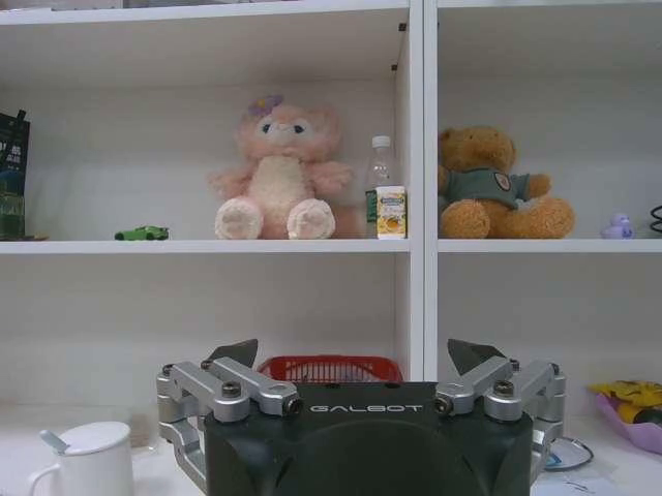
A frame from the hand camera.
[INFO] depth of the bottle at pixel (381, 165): 69.1 cm
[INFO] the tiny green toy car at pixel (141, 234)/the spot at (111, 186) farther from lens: the spot at (111, 186)
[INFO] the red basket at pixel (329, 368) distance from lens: 81.2 cm
